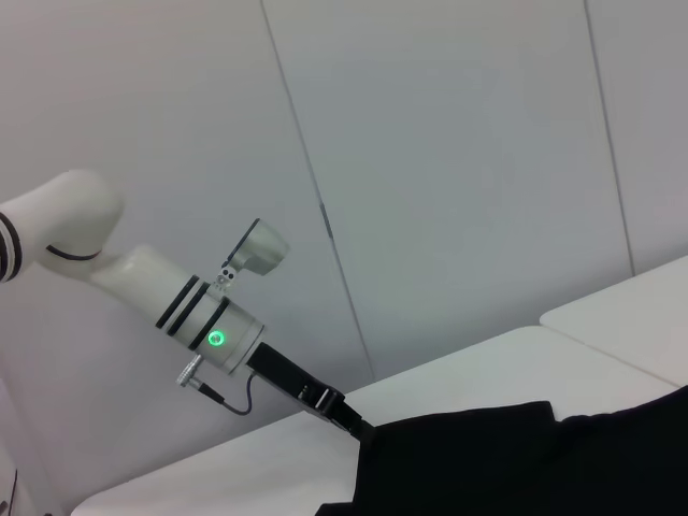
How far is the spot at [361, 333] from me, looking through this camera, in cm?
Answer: About 82 centimeters from the camera.
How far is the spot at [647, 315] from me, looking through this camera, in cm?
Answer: About 75 centimeters from the camera.
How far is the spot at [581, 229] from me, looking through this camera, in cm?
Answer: About 86 centimeters from the camera.
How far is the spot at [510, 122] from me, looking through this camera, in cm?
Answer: About 80 centimeters from the camera.
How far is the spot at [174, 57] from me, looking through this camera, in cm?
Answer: About 70 centimeters from the camera.
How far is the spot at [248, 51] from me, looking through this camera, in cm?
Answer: About 71 centimeters from the camera.
